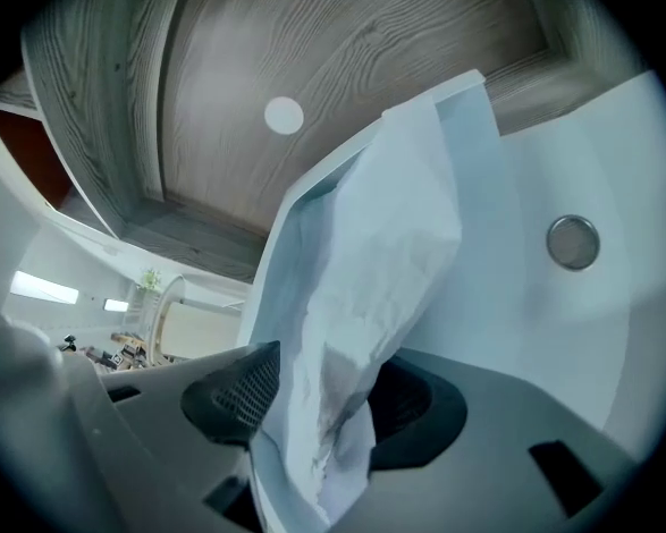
the spot at (255, 123) observed depth = 16.4 centimeters
measured depth of the spot at (180, 331) = 66.1 centimeters
lens-to-spot at (195, 253) distance = 31.5 centimeters
depth of the spot at (301, 278) = 17.1 centimeters
distance from the spot at (195, 253) to the spot at (285, 213) = 28.8 centimeters
the spot at (246, 185) camera distance = 26.6 centimeters
the spot at (301, 278) / the spot at (246, 185) distance = 21.8 centimeters
